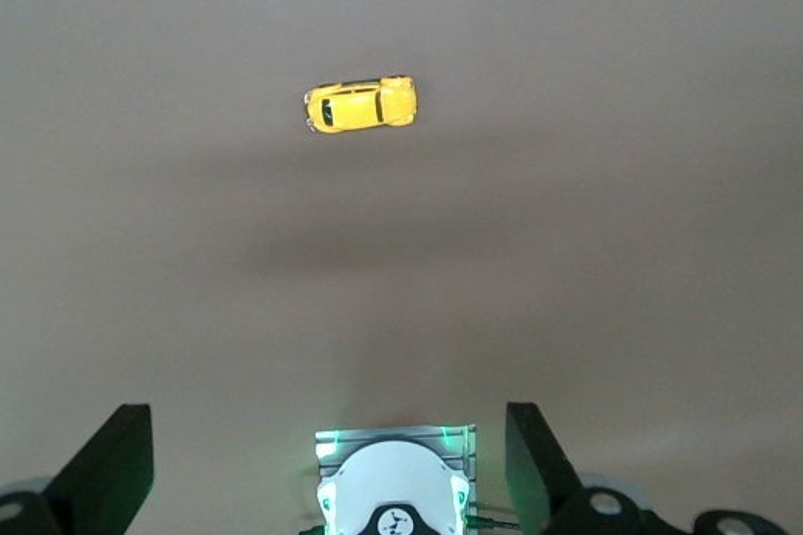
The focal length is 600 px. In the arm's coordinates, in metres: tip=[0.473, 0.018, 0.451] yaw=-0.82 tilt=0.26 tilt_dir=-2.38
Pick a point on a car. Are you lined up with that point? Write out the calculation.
Car: pixel (372, 102)
Going straight down, the gripper lands at: (355, 96)
Gap right in the image ~ 0.016 m
Gap up in the image ~ -0.005 m
Image right, in the arm's axes = (cos(yaw), sin(yaw)) = (cos(-0.82), sin(-0.82)) = (0.682, -0.731)
Image up, in the arm's axes = (-sin(yaw), cos(yaw)) = (0.731, 0.682)
Move = gap right * image right + gap up * image up = 0.016 * (0.682, -0.731) + (-0.005) * (0.731, 0.682) = (0.007, -0.015) m
Target = tip + move = (0.473, 0.018) + (0.007, -0.015) = (0.480, 0.003) m
Length of the move = sqrt(0.007**2 + (-0.015)**2) = 0.017 m
Lined up (within 0.02 m)? 0.017 < 0.02, so yes
